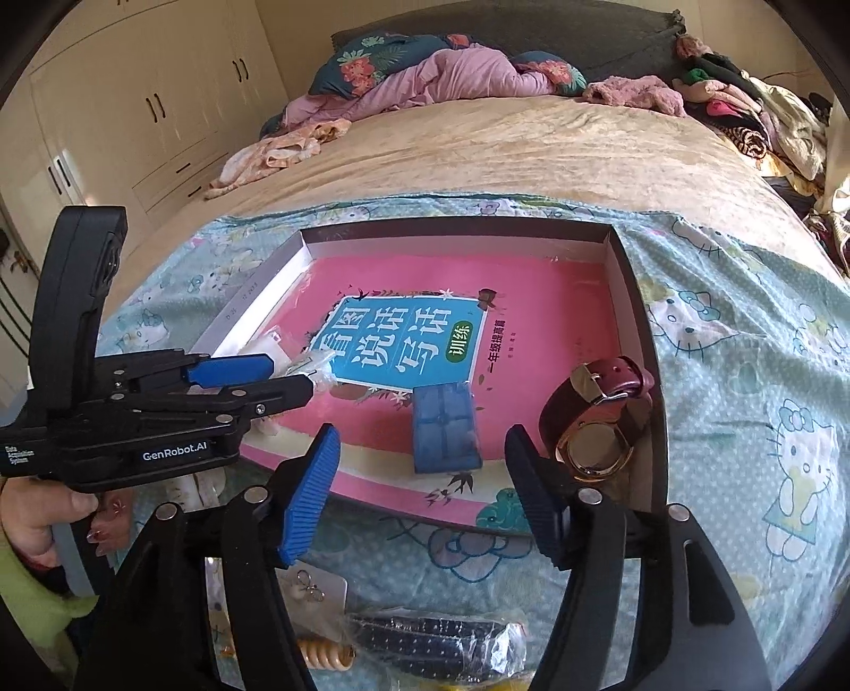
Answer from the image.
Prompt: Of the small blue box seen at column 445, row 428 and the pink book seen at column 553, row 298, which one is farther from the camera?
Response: The pink book

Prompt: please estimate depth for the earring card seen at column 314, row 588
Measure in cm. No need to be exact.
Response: Approximately 12 centimeters

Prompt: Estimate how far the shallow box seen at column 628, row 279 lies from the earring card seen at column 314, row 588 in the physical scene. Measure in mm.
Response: Approximately 252 millimeters

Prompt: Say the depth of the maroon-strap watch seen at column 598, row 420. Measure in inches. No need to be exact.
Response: Approximately 6 inches

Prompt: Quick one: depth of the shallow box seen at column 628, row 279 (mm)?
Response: Approximately 180 millimeters

